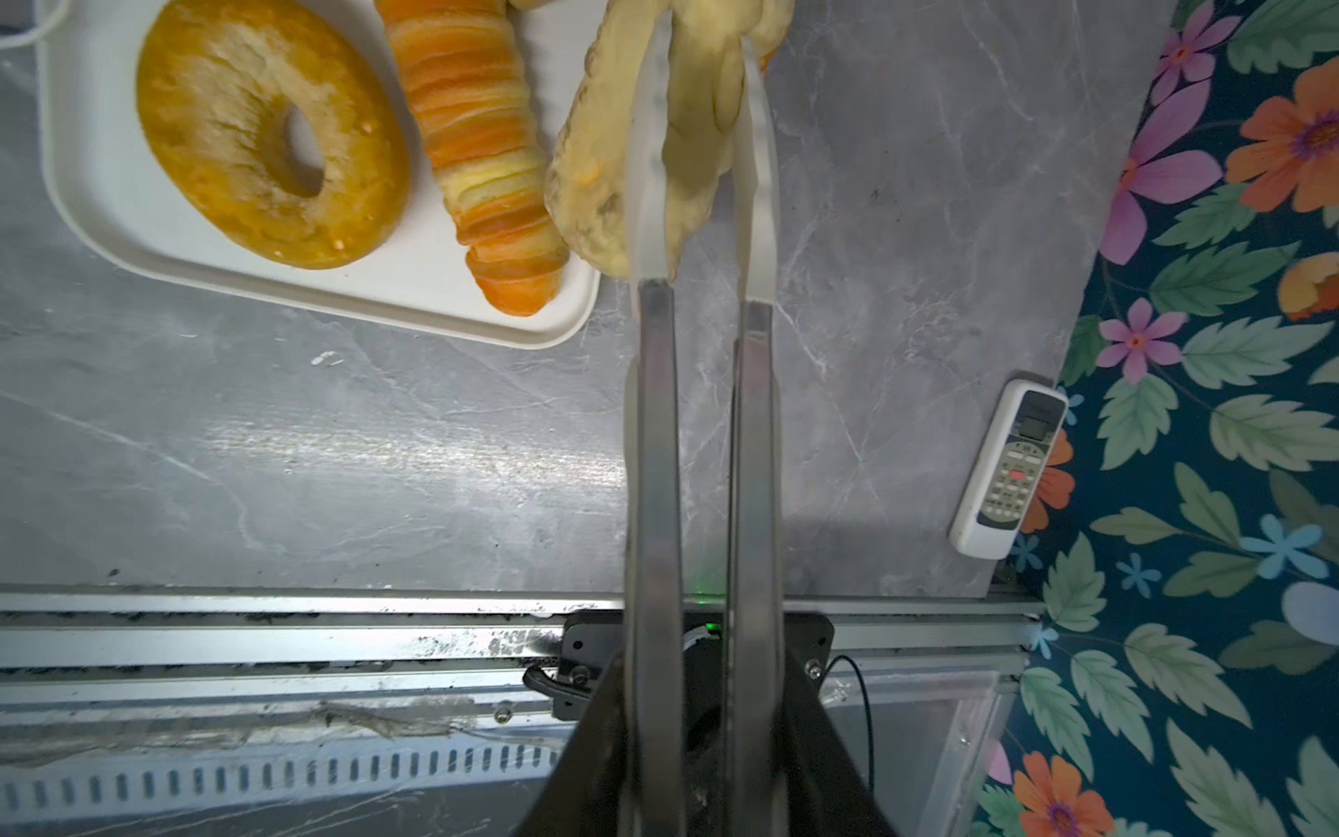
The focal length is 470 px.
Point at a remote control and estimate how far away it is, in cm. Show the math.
Position in the image: (1029, 413)
Edge pixels: (975, 556), (1040, 385)
Size in the image = √((1040 - 975)² + (556 - 385)²) = 183 px
Real size ≈ 13.2 cm
Depth = focal length · real size / size in the image = 470 · 13.2 / 183 = 33.9 cm
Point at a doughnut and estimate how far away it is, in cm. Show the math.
Position in the image: (239, 62)
Edge pixels: (193, 205), (351, 46)
Size in the image = √((351 - 193)² + (205 - 46)²) = 224 px
Real size ≈ 8.4 cm
Depth = focal length · real size / size in the image = 470 · 8.4 / 224 = 17.6 cm
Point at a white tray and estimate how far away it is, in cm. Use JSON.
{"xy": [411, 286], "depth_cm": 24.0}
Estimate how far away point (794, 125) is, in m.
0.274
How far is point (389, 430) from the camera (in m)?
0.255
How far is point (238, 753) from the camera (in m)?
0.267
